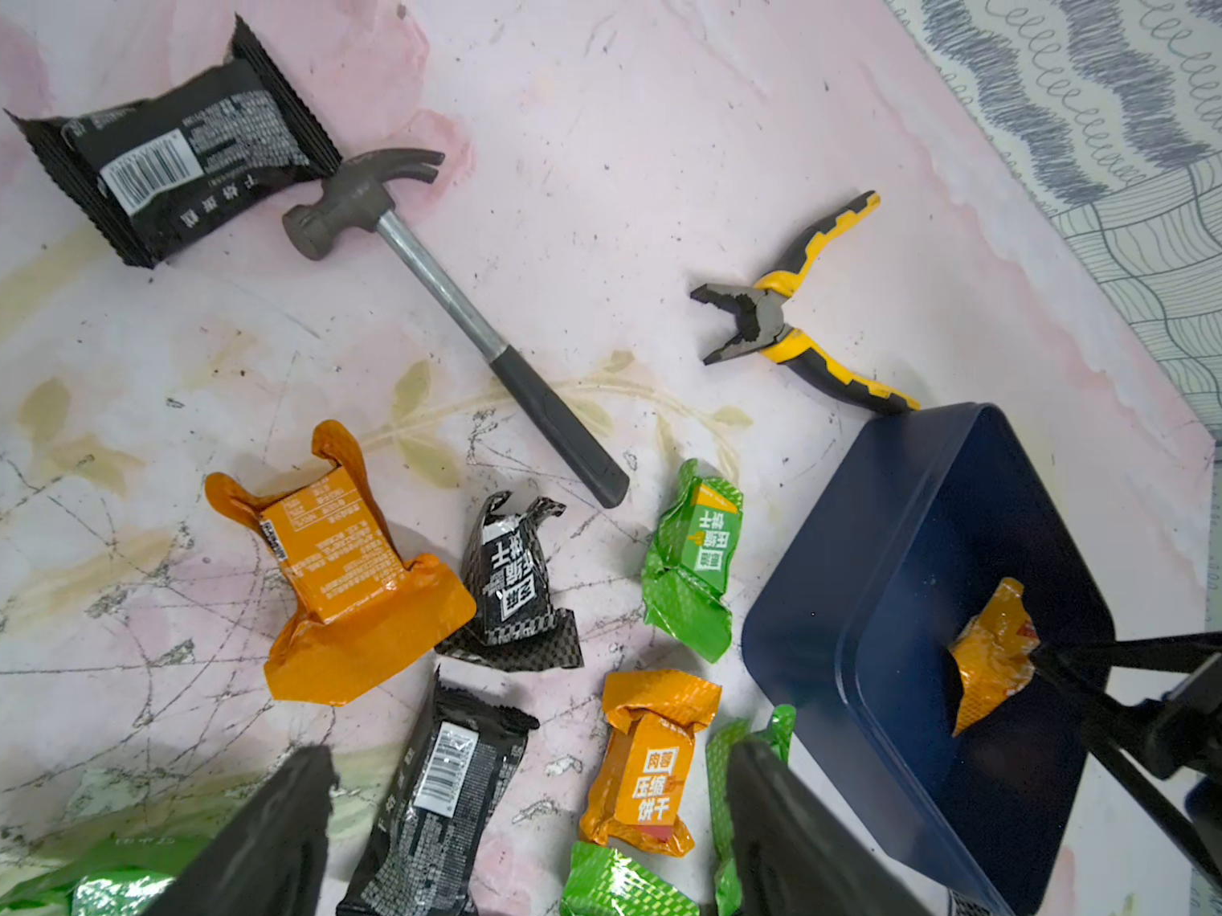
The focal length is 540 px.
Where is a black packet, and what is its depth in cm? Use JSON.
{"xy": [163, 165], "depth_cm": 16.5}
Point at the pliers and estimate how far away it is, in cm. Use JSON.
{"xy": [769, 336], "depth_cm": 28.3}
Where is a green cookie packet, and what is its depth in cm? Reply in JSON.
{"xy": [694, 544], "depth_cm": 24.4}
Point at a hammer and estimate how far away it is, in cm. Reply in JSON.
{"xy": [357, 202], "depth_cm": 19.8}
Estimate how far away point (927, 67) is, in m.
0.41
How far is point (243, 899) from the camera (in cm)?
6.8
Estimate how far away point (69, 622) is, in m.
0.16
